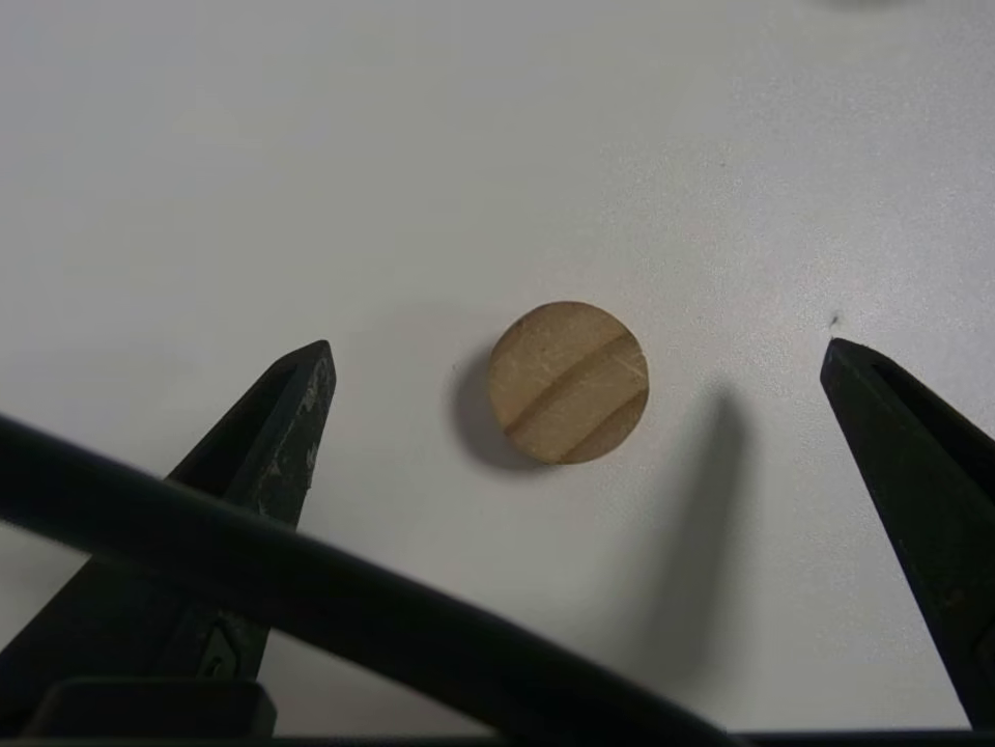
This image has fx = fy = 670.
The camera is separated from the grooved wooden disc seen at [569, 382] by 13 centimetres.
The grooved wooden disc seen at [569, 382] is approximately 3 centimetres in width.
